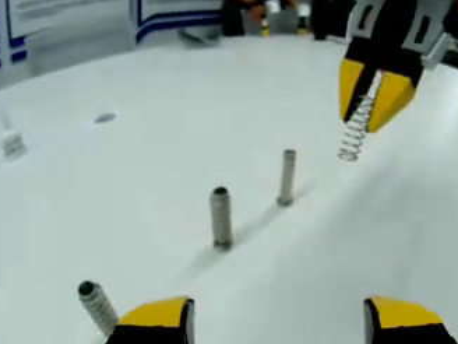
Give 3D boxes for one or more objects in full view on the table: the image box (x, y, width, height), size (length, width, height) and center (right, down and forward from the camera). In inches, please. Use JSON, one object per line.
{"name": "gray threaded cylinder", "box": [209, 187, 24, 63], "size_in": [0.6, 0.2, 2.2], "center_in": [-0.2, 1.6, 9.0]}

